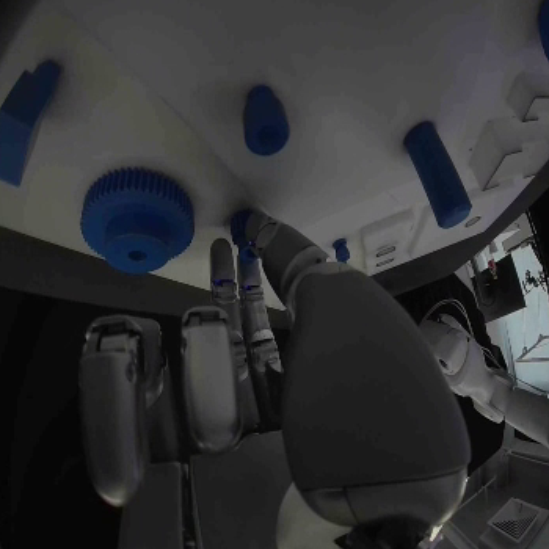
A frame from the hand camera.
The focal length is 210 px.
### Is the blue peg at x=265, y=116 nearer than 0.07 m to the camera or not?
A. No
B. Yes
B

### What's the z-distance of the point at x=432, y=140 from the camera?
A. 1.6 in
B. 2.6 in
B

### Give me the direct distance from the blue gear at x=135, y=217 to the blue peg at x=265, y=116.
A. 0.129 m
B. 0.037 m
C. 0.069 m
C

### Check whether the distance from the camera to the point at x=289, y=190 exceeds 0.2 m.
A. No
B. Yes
A

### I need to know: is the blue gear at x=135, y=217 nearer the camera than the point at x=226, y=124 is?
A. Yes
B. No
B

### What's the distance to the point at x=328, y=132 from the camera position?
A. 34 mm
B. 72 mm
B

